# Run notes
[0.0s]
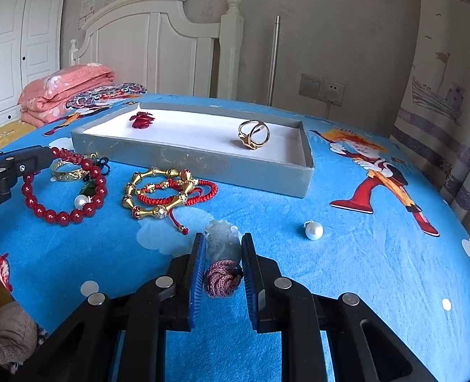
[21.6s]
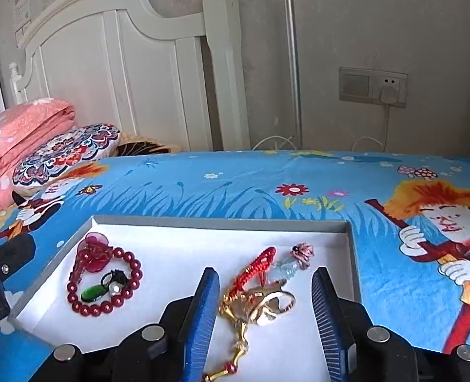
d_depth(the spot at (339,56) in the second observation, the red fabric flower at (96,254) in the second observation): 40.0 cm
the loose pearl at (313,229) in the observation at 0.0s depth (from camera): 15.9 cm
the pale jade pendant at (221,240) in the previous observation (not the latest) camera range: 11.9 cm
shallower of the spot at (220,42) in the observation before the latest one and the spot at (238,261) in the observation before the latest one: the spot at (238,261) in the observation before the latest one
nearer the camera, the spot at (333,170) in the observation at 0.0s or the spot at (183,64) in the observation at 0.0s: the spot at (333,170) in the observation at 0.0s
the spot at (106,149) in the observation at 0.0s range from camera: 22.4 cm
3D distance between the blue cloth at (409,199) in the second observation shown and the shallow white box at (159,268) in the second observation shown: 30.9 cm
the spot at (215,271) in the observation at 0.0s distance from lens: 10.2 cm
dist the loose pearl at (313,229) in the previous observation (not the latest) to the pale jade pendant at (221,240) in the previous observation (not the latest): 7.8 cm
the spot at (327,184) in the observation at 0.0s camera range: 23.8 cm
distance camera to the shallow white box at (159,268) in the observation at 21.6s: 28.7 cm
